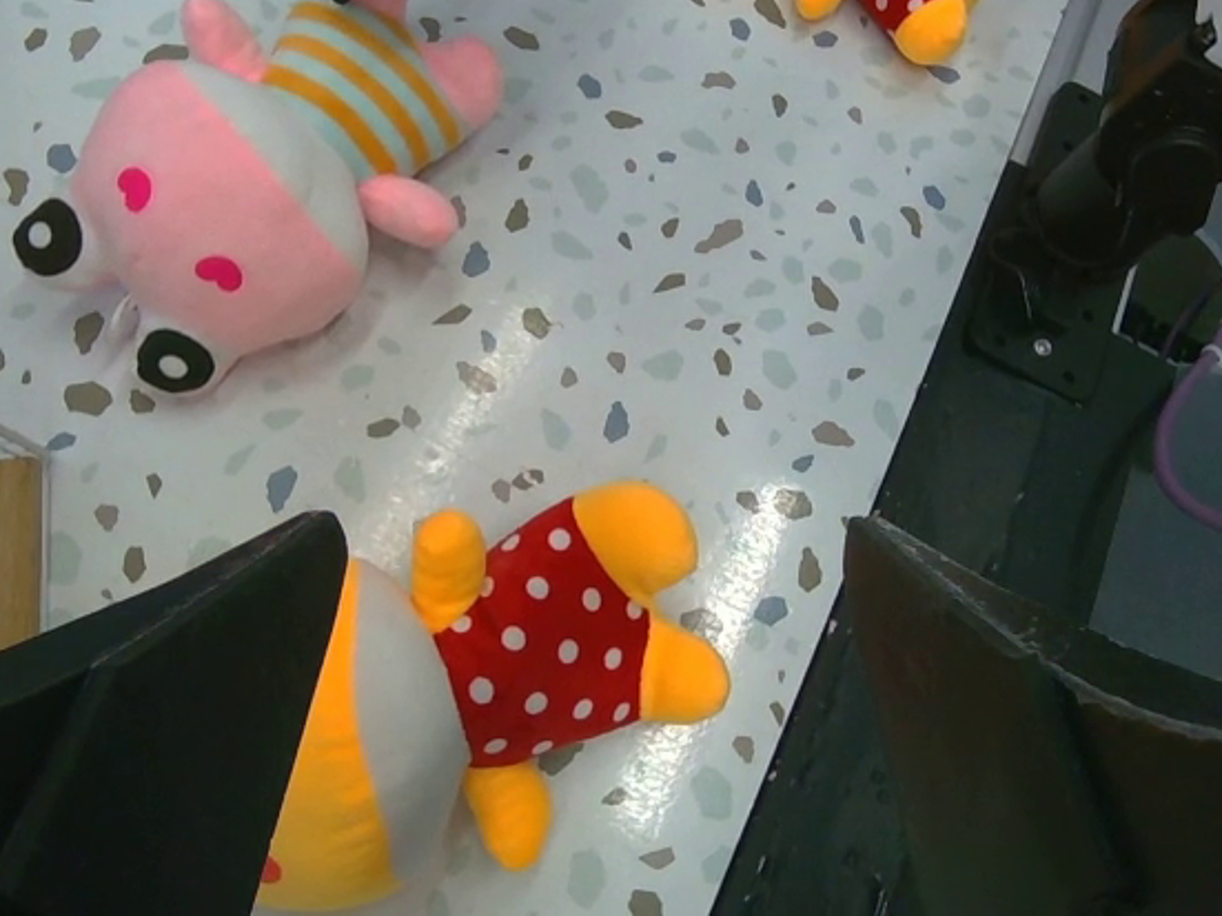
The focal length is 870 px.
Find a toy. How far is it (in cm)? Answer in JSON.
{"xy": [233, 171], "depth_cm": 31.1}
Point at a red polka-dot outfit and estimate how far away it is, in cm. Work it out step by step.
Location: (544, 659)
Opposite edges: (509, 538), (577, 740)
Size in pixels = sqrt((577 - 509)^2 + (740 - 538)^2) = 213 px
Physical size: about 7.5 cm
Depth = focal length * physical size / size in pixels = 870 * 7.5 / 213 = 30.6 cm
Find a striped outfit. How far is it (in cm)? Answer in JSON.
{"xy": [347, 63], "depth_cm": 35.7}
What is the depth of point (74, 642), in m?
0.088
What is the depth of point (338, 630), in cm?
26.4
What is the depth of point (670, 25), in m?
0.483
